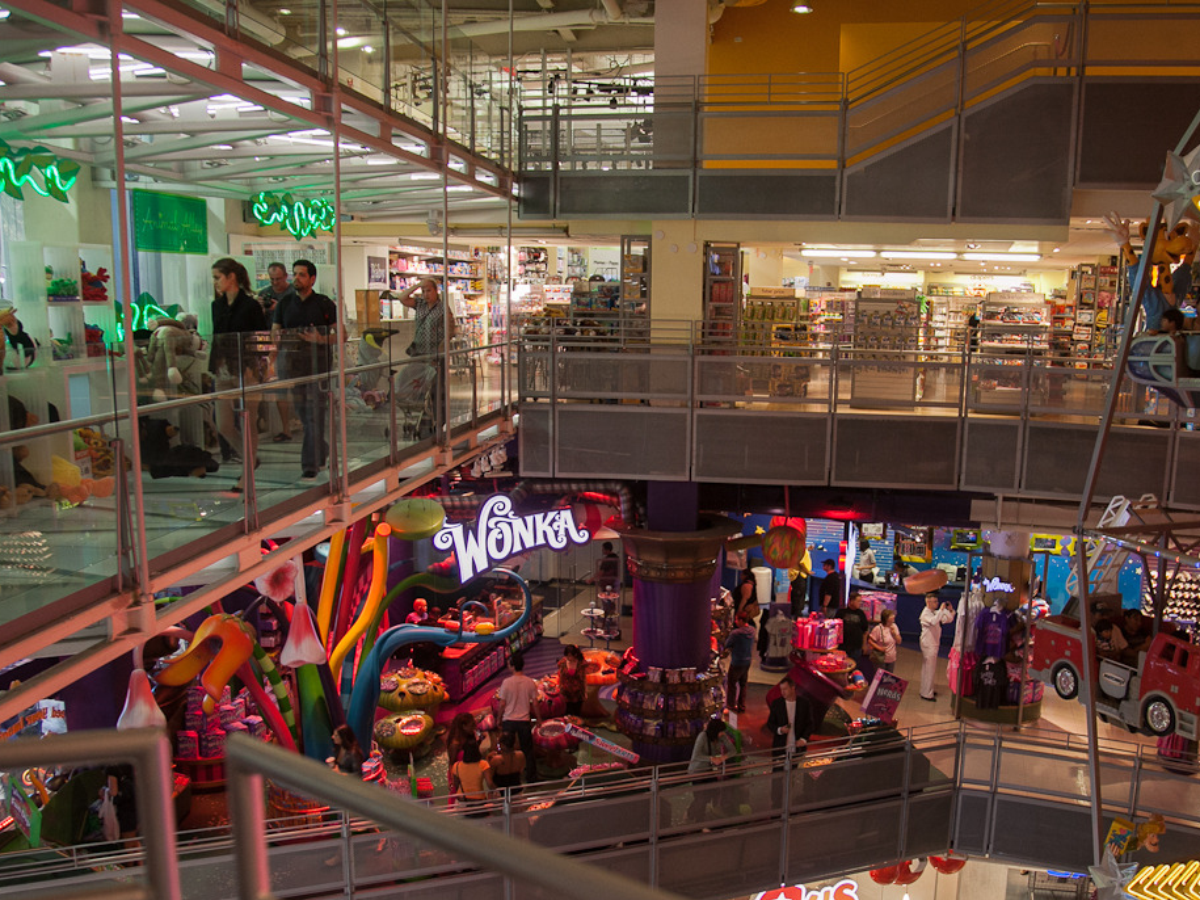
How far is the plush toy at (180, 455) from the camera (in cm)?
542.2
